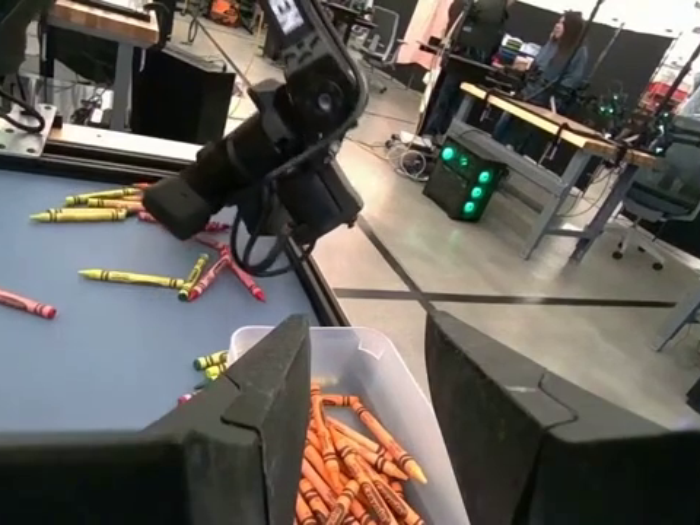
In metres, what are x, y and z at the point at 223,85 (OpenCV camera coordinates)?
(-0.702, -0.984, 2.559)

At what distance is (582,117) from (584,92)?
0.978 feet

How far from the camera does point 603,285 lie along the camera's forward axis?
3.23 meters

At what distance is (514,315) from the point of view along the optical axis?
8.042ft

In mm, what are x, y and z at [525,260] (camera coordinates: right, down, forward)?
(1157, -17, 3192)

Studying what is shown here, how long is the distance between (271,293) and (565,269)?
316.1 cm

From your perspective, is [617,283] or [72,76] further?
[617,283]

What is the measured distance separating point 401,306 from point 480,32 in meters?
2.34

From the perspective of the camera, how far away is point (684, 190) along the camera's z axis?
11.105 ft

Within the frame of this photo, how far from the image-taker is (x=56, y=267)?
409mm

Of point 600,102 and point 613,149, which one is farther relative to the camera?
point 600,102

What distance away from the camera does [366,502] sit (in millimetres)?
304

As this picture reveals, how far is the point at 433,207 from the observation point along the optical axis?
3521 millimetres

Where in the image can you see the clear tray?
[352, 366]

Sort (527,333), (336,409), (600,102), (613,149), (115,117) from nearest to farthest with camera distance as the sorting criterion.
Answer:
(336,409) < (115,117) < (527,333) < (613,149) < (600,102)

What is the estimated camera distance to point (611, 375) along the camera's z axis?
2247mm

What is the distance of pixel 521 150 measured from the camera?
3532mm

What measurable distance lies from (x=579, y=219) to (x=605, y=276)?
1.557 feet
